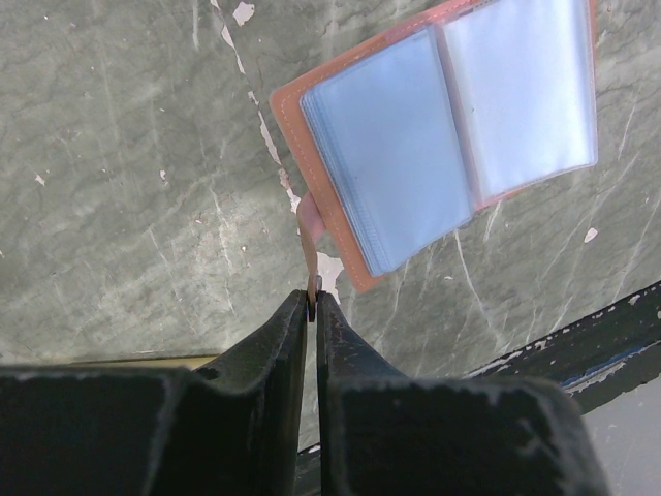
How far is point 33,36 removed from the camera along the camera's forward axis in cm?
14.2

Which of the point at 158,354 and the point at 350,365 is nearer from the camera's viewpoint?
the point at 350,365

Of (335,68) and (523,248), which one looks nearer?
(335,68)

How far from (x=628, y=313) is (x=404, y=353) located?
190 millimetres

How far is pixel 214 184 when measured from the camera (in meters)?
0.182

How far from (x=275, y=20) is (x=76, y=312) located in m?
0.160

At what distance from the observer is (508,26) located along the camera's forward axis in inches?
6.75

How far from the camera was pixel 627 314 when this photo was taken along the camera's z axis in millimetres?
311

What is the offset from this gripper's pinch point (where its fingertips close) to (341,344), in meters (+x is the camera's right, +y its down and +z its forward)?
(0.001, 0.003, -0.057)

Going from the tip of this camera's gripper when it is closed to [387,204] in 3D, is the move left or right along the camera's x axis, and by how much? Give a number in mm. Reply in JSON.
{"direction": "right", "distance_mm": 26}

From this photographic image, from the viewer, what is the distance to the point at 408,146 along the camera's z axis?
0.181 meters

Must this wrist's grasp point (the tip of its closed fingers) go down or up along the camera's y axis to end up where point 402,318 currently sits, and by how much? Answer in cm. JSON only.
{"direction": "down", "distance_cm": 2.3}

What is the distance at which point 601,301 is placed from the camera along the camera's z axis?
0.296 metres

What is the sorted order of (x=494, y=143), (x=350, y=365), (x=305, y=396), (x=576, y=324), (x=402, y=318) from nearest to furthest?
1. (x=305, y=396)
2. (x=350, y=365)
3. (x=494, y=143)
4. (x=402, y=318)
5. (x=576, y=324)

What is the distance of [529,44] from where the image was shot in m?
0.175

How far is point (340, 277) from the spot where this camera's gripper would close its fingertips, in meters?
0.074

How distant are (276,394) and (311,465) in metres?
0.256

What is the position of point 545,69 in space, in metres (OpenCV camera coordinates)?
(0.097, -0.081, 0.180)

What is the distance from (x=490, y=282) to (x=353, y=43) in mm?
165

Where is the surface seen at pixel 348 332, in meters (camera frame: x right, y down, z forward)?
(0.005, 0.020, 0.102)

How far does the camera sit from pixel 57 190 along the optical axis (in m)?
0.166

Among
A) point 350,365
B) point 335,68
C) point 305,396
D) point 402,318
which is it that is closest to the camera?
point 305,396

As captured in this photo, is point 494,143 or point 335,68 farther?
point 494,143

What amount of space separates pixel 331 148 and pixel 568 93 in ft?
0.372

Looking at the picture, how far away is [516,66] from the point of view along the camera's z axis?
0.585 ft

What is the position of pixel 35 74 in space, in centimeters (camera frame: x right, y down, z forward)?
(-10.8, -6.4, 14.7)

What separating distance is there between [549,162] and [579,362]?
20.2cm
